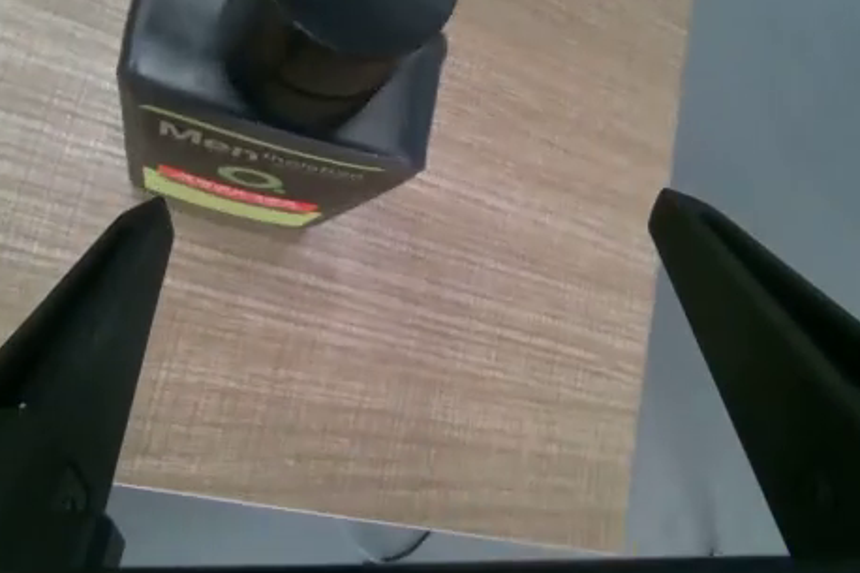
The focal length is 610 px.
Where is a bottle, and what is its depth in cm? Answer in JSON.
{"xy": [284, 44], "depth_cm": 8.0}
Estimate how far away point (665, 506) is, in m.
1.182
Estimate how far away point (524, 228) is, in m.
0.241
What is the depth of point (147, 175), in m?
0.153
